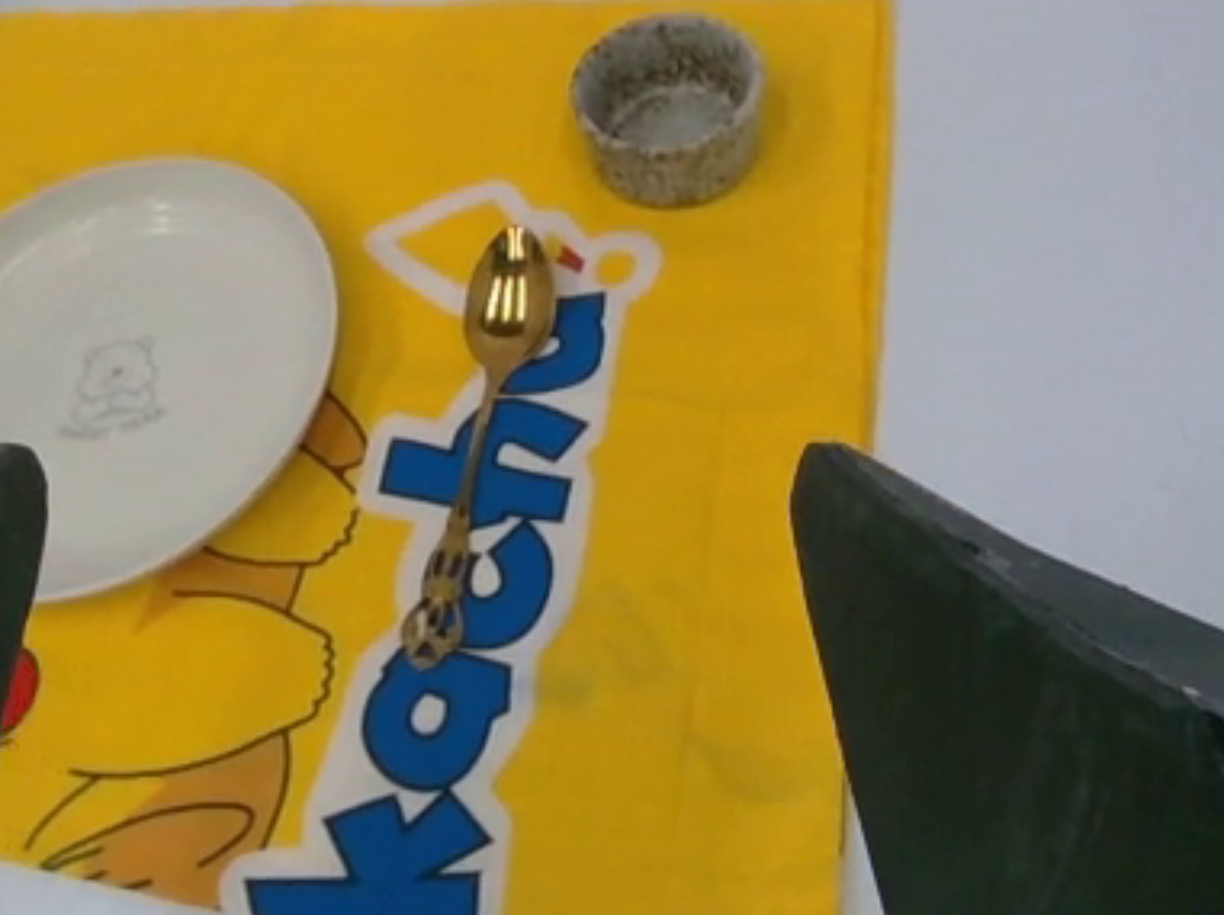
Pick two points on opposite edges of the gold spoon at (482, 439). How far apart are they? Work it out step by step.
Actual size ≈ 15.9 cm
Opposite edges: (438, 664), (525, 229)
Size in pixels = sqrt((525 - 438)^2 + (664 - 229)^2) = 444 px
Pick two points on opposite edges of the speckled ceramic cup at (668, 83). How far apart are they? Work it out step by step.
Actual size ≈ 7.8 cm
Opposite edges: (668, 14), (668, 207)
Size in pixels = 207 - 14 = 193 px
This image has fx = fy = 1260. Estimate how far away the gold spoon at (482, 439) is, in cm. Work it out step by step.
Distance from the camera = focal length * actual size / size in pixels = 1260 * 15.9 / 444 = 45.1 cm
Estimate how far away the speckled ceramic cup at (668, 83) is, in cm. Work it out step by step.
Distance from the camera = focal length * actual size / size in pixels = 1260 * 7.8 / 193 = 50.9 cm
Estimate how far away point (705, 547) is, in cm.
40.1
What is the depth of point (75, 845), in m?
0.395
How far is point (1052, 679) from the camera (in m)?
0.089
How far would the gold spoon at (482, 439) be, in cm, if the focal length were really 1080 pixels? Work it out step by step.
Distance from the camera = focal length * actual size / size in pixels = 1080 * 15.9 / 444 = 38.7 cm
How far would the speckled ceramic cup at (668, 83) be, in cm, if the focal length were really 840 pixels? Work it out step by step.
Distance from the camera = focal length * actual size / size in pixels = 840 * 7.8 / 193 = 33.9 cm
